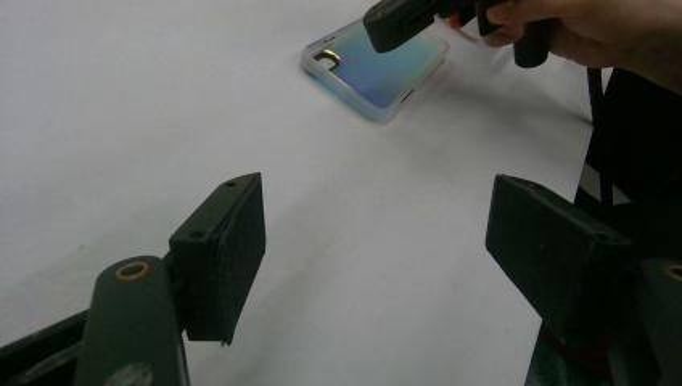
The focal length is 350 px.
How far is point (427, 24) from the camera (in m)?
0.212
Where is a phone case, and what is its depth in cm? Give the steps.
Position in the image: (370, 78)
Opposite edges: (340, 29), (415, 87)
Span in the image = √((415 - 340)² + (87 - 29)²) = 95 px
True span ≈ 7.8 cm
Depth = focal length × true span / span in the image = 350 × 7.8 / 95 = 28.7 cm
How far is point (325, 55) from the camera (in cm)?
25.9
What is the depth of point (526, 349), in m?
0.181
